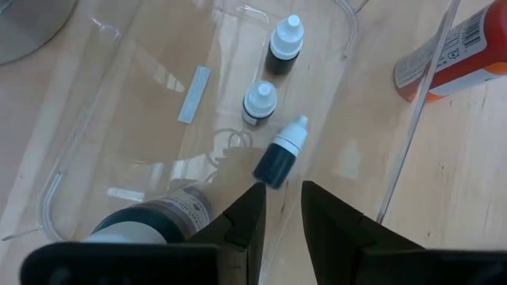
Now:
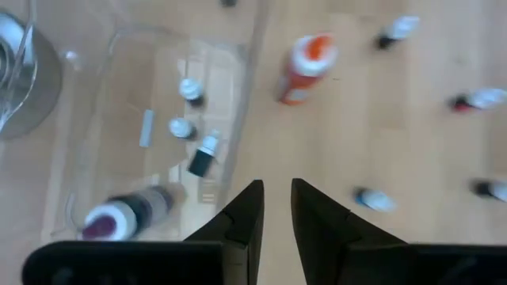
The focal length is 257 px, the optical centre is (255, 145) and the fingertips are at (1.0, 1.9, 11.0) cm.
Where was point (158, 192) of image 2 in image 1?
[199, 201]
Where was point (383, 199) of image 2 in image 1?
out of view
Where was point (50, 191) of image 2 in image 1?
[24, 162]
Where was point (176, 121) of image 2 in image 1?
[263, 84]
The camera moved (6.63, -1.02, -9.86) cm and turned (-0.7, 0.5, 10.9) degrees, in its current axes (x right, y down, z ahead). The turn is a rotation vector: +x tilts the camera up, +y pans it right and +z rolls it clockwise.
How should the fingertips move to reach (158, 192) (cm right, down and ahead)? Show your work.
Match in image 1: (199, 201)
Lens distortion: small
With the camera's turn undone = (199, 201) rotated by (0.7, -0.5, -10.9) degrees = (208, 208)
Parallax in x = 208 - 158 = 50 px
Pixels from centre = 208 - 255 = -47 px
Depth = (focal length · move right - pixels from centre · move ahead) / parallax = (257 · 6.63 - (-47) · (-9.86)) / 50 = (1703.91 - 463.42) / 50 = 1240.49 / 50 = 24.8 cm
Right of the camera = (x - centre x) · depth / focal length = (158 - 255) · 24.8 / 257 = -9.4 cm
Down from the camera = (y - centre y) · depth / focal length = (192 - 145) · 24.8 / 257 = 4.5 cm
From the fingertips = (right, down, depth) - fingertips = (-9.4, 4.5, 24.8) - (1.0, 1.9, 11.0) = (-10.4, 2.6, 13.8) cm
If I closed now, would that point be between the fingertips? no
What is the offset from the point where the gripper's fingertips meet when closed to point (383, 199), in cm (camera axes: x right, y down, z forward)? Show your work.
Match in image 1: out of view, so can't triangulate
Depth ≈ 24.3 cm
Right of the camera = (x - centre x) · depth / focal length = (383 - 255) · 24.3 / 257 = 12.1 cm
Down from the camera = (y - centre y) · depth / focal length = (199 - 145) · 24.3 / 257 = 5.1 cm
From the fingertips = (right, down, depth) - fingertips = (12.1, 5.1, 24.3) - (1.0, 1.9, 11.0) = (11.1, 3.2, 13.3) cm
If I closed now, would that point be between the fingertips? no
